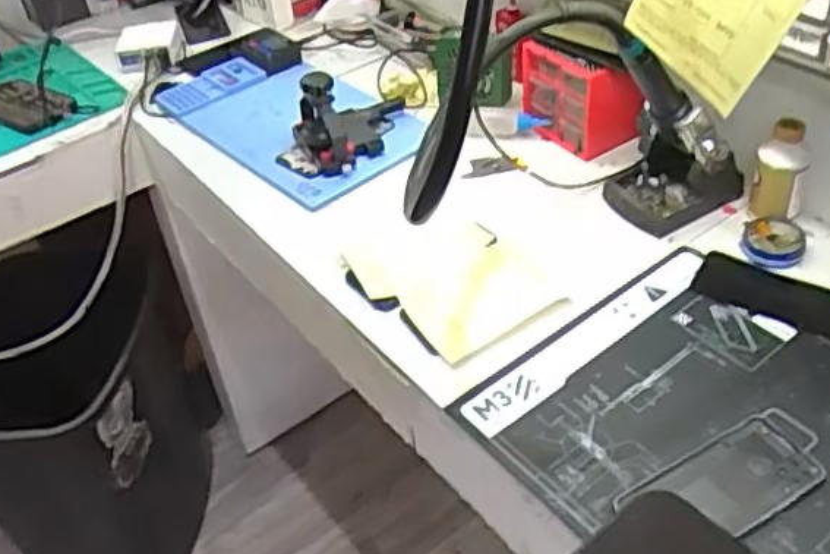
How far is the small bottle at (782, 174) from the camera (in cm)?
89.8
